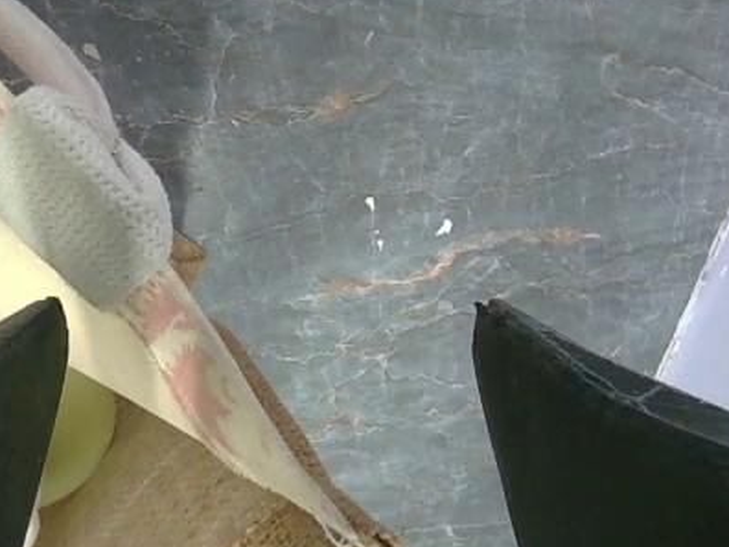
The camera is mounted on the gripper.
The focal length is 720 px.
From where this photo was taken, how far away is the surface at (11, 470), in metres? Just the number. 0.114
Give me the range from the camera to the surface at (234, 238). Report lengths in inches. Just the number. 14.6
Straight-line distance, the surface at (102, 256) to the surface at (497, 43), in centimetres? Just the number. 30.5
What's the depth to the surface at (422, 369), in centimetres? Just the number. 43.8
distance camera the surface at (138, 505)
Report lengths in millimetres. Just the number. 213
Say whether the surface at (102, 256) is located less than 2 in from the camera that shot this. no
